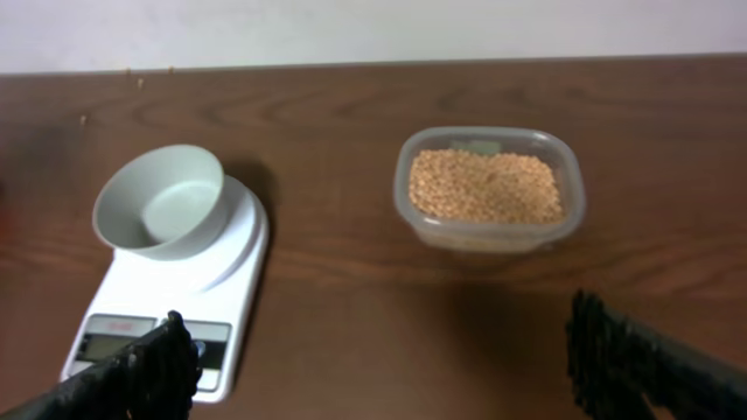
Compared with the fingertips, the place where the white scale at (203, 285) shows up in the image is higher.
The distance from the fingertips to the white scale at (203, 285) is 30 cm.
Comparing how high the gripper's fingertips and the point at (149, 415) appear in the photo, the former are higher.
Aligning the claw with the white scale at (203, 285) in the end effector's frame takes 16 cm left and 14 cm down.
